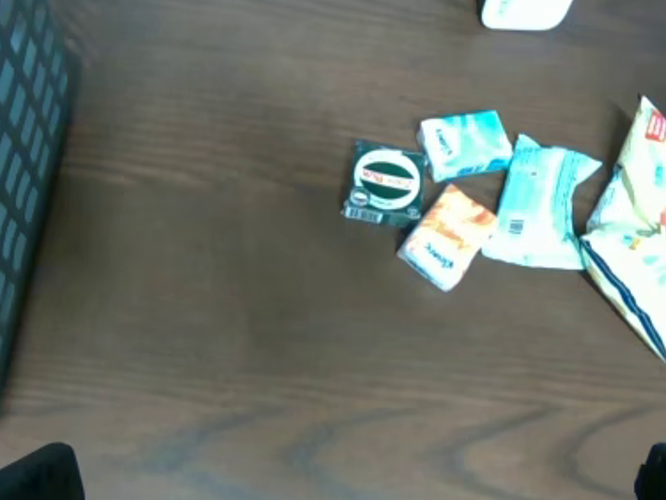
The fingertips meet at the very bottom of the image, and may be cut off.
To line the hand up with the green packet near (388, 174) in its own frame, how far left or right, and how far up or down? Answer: The gripper should go 2.7 cm right and 6.5 cm down.
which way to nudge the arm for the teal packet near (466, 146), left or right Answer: Right.
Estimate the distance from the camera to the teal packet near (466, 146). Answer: 49.5 cm from the camera.
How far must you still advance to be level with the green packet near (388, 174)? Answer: Around 39.9 cm forward.
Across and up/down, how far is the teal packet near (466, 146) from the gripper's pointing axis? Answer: The sideways and vertical offset from the gripper's axis to the teal packet near (466, 146) is 9.5 cm right and 4.7 cm down.
